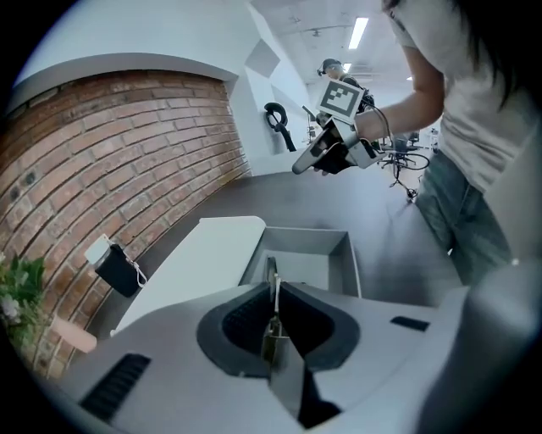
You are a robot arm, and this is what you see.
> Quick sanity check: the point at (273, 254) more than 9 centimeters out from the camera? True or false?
true
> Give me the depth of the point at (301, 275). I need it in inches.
It's roughly 6.9 inches from the lens.
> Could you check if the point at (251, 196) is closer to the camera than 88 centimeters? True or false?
true
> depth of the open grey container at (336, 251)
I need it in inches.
Looks like 7.1 inches.
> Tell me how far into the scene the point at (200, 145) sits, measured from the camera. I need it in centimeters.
55.3 centimeters, roughly.
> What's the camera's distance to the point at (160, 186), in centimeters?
Approximately 40.0 centimeters.
